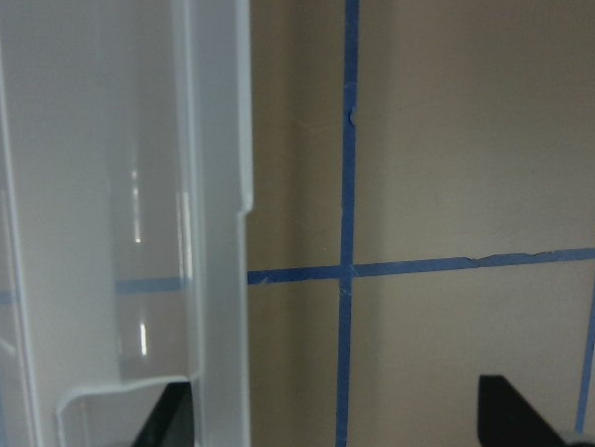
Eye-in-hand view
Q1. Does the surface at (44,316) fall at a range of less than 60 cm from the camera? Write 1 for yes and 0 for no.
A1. 1

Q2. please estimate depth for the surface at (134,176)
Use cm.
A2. 30.2 cm.

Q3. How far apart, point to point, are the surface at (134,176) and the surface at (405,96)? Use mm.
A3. 197 mm.

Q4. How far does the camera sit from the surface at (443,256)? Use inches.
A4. 14.6 in.

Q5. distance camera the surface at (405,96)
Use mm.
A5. 337 mm.

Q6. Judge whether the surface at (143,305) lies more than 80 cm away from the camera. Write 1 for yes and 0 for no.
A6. 0

